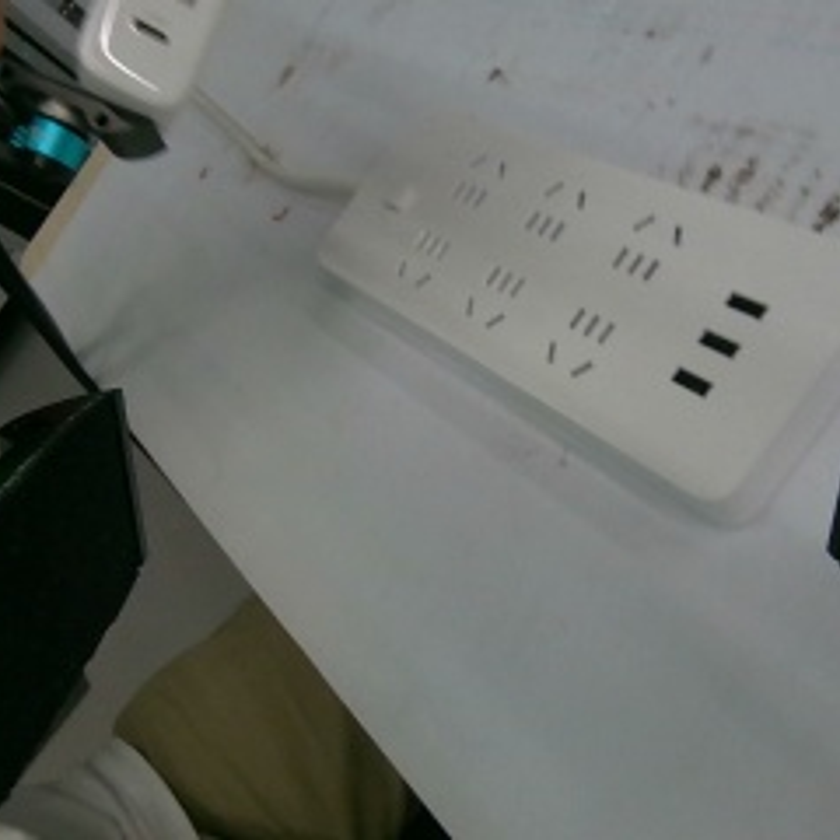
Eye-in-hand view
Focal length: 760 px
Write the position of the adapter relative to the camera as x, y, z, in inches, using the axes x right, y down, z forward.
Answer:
(-2.7, -3.8, 7.6)
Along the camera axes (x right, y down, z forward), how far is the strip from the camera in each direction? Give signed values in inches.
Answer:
(2.7, -1.3, 9.8)
